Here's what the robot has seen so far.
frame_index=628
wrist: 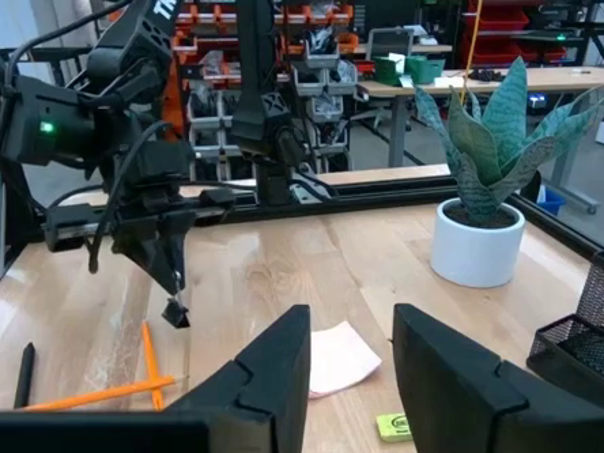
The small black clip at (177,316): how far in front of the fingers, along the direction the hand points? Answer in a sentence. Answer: It's 11.2 inches.
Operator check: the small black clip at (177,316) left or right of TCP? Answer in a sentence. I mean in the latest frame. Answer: Pretty sure it's left.
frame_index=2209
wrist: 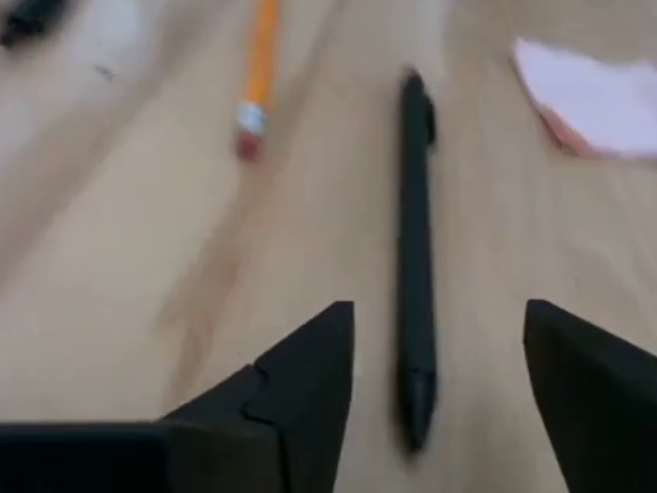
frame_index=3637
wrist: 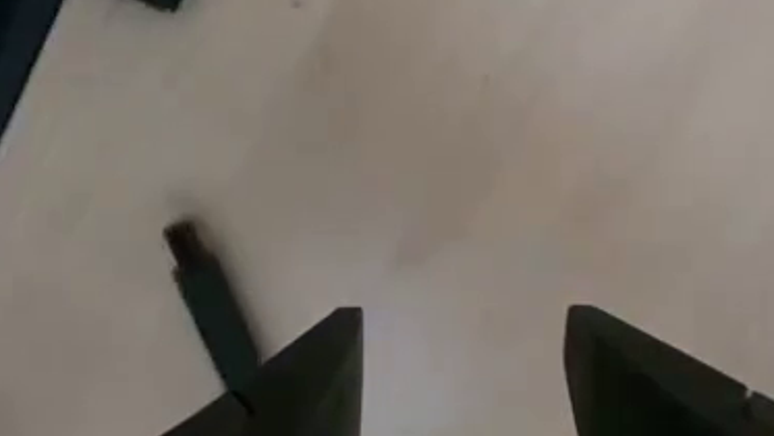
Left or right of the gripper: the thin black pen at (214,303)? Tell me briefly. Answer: Going by the photo, left.
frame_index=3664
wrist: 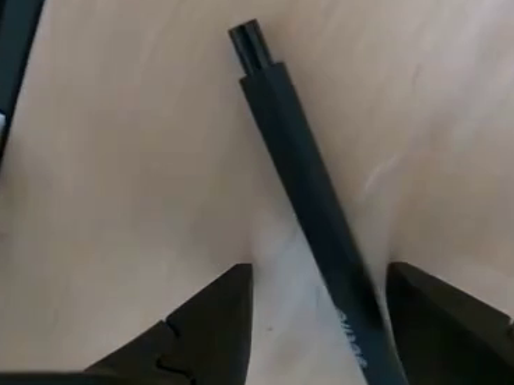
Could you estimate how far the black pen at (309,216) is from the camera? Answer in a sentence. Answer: The black pen at (309,216) sits about 4.0 inches away.
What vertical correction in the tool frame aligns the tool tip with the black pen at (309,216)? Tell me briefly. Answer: About 0.7 inches up.
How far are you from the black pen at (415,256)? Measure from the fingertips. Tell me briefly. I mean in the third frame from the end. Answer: 1.1 inches.
